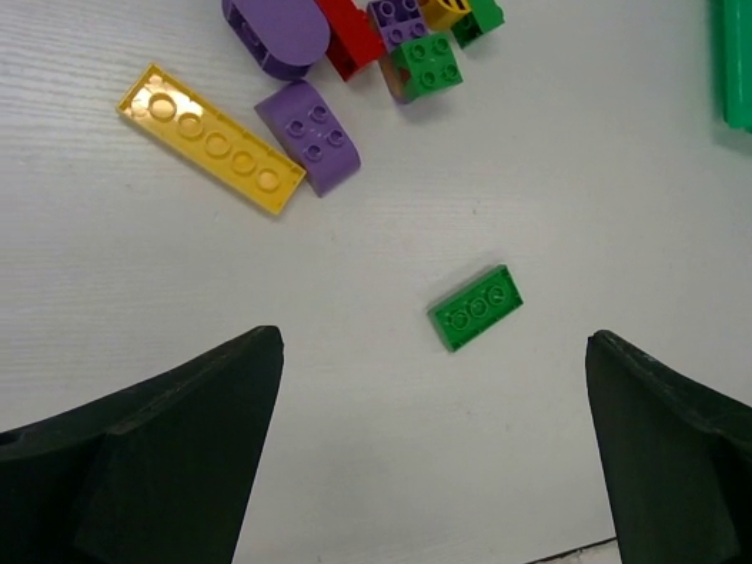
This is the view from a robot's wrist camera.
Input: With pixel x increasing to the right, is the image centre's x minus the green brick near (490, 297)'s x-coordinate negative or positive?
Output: negative
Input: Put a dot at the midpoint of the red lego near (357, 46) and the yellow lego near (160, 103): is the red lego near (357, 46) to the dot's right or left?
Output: right
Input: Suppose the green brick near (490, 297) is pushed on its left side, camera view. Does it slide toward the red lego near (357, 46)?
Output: no
